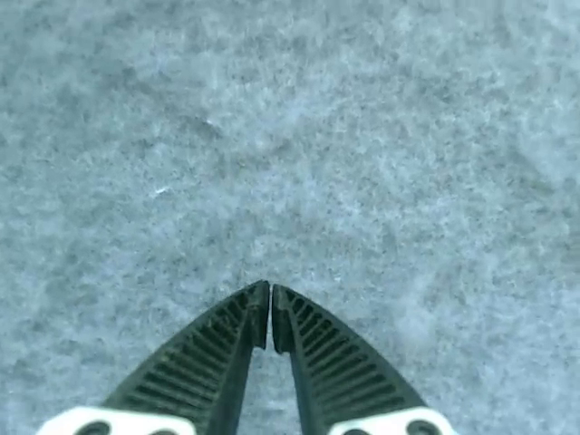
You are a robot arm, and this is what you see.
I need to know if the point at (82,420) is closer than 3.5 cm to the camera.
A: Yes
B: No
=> B
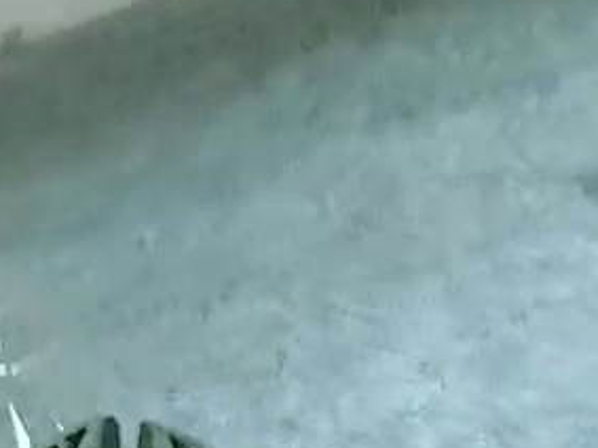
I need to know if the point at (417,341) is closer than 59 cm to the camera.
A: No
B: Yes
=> B
